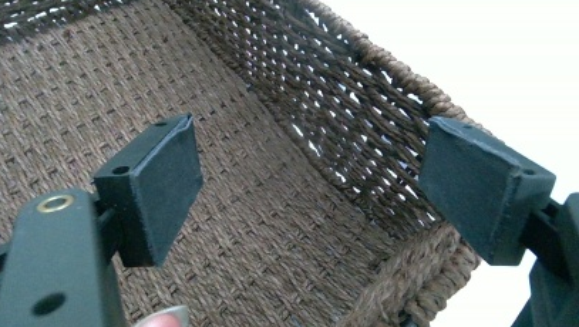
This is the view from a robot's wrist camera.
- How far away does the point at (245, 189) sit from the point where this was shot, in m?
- Approx. 0.232 meters.
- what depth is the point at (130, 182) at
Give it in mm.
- Approx. 70 millimeters.
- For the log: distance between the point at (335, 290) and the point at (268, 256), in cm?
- Approx. 4.9 centimeters.
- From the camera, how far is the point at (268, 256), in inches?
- Approx. 8.2 inches.
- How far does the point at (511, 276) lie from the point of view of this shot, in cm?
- Approx. 22.3 centimeters.
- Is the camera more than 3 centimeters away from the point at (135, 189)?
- Yes.
